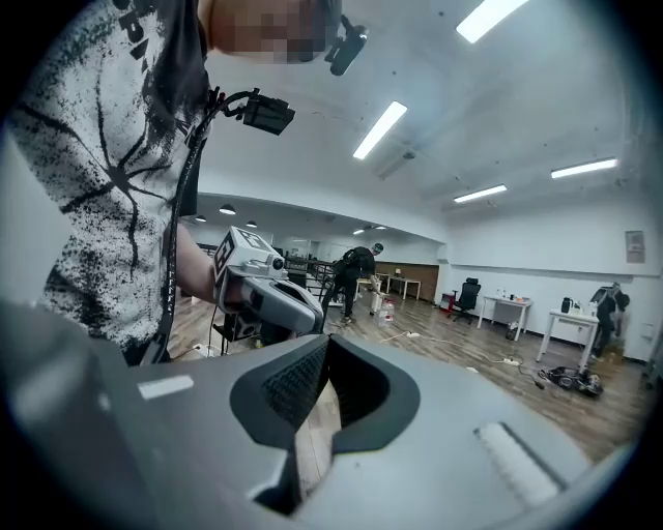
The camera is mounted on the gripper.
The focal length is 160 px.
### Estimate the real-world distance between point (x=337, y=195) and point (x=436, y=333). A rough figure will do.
13 ft.

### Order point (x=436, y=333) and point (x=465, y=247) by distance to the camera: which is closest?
Point (x=436, y=333).

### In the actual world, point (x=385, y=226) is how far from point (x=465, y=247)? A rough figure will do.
9 ft.

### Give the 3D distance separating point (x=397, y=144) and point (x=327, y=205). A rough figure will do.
7 ft.

